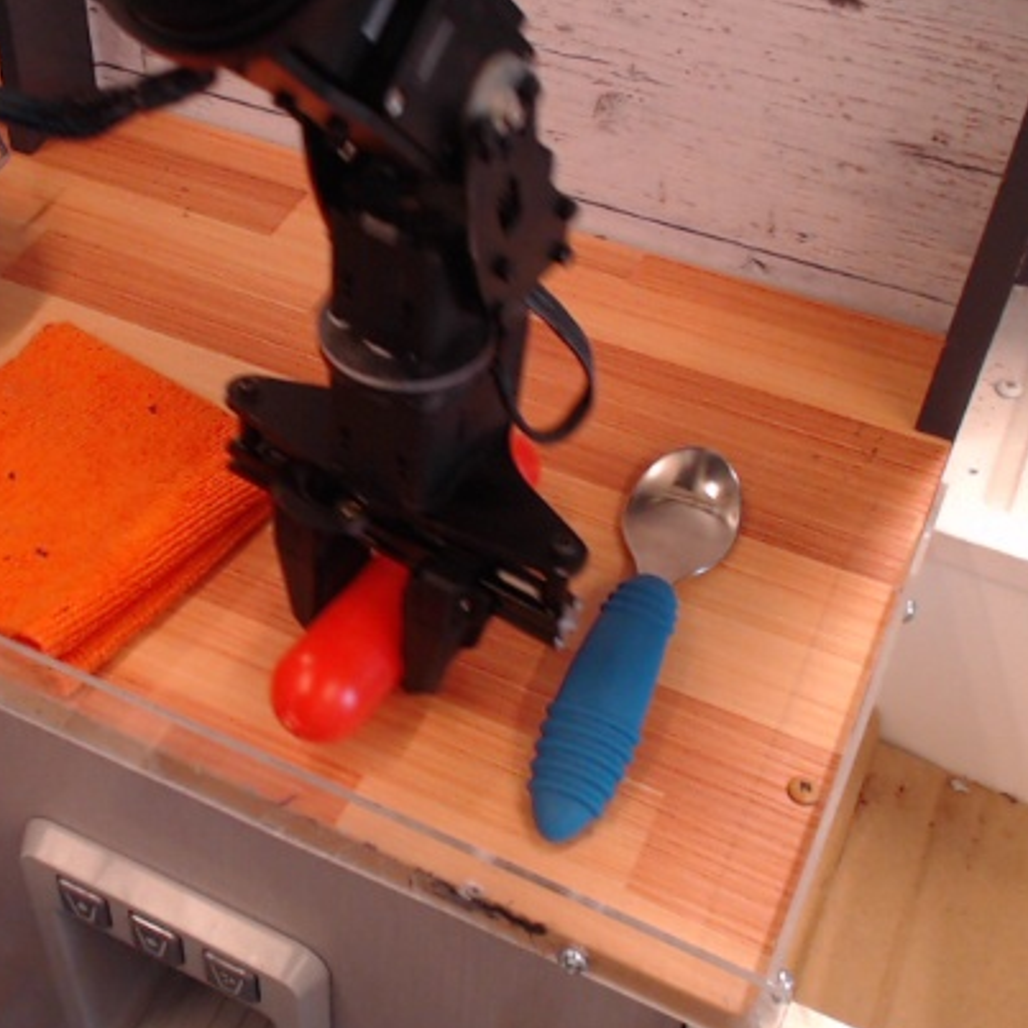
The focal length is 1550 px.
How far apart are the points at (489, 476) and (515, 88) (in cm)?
11.2
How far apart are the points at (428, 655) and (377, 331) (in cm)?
9.7
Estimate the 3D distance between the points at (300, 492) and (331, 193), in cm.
9.3
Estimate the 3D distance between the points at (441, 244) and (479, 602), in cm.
10.6
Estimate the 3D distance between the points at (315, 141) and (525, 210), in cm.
4.6
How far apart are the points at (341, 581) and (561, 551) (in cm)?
8.5
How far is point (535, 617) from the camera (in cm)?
37.3
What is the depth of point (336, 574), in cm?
42.2
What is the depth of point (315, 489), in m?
0.40
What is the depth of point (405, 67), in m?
0.26
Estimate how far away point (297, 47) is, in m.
0.25
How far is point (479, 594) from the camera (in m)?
0.38
